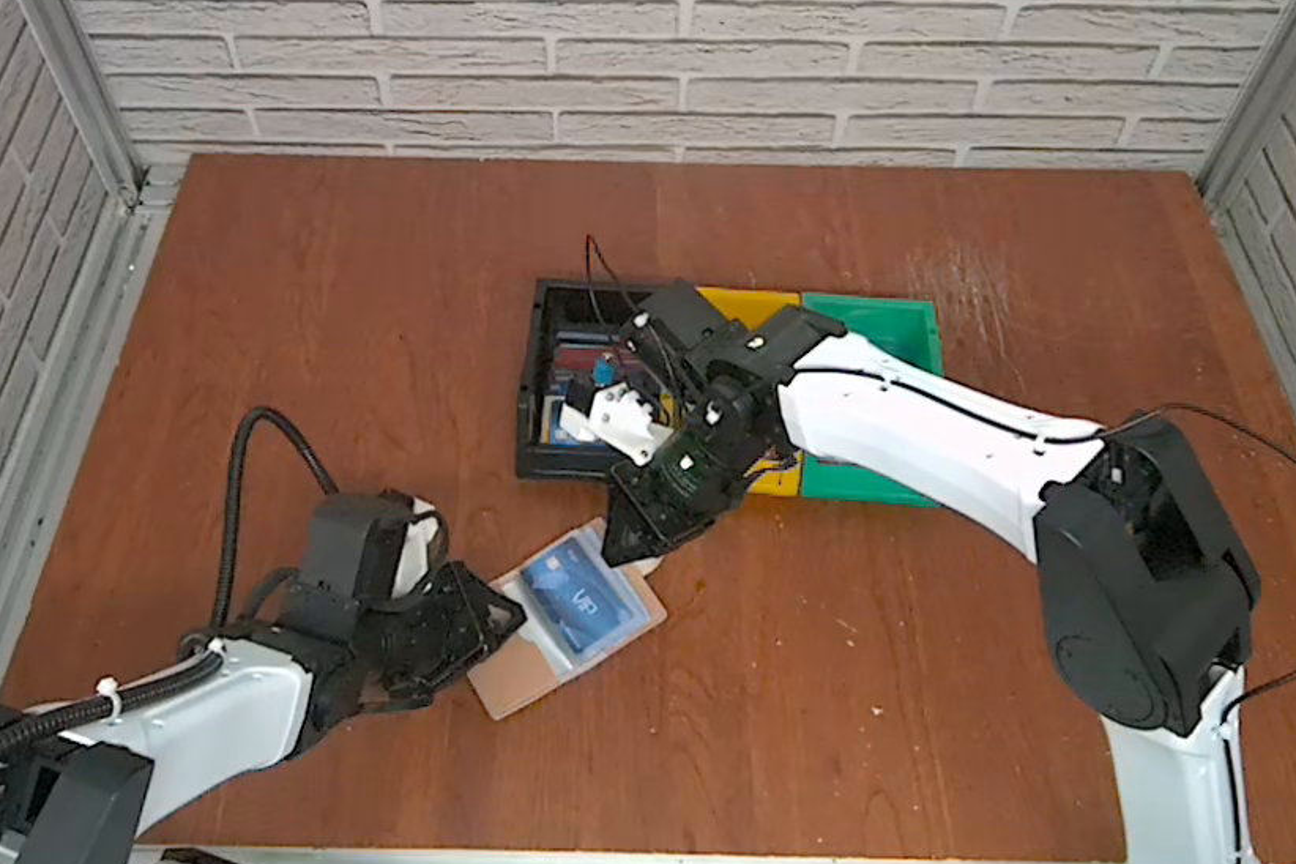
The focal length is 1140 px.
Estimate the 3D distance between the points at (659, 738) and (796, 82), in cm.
66.7
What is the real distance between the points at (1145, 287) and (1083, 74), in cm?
23.1
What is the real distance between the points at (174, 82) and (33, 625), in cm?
55.7
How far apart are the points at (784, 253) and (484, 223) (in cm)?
31.7
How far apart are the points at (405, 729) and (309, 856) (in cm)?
10.6
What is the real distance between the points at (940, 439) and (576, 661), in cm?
41.7
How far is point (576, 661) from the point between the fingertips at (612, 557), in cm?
8.9
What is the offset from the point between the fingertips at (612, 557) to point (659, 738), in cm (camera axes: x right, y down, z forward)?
3.6, 13.3, -1.7
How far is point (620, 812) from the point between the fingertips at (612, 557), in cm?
18.2
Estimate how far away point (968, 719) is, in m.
0.88
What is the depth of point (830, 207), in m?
1.24
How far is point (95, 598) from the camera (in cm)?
93.5
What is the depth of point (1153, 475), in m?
0.57
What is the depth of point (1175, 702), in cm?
52.6
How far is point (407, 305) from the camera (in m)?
1.13
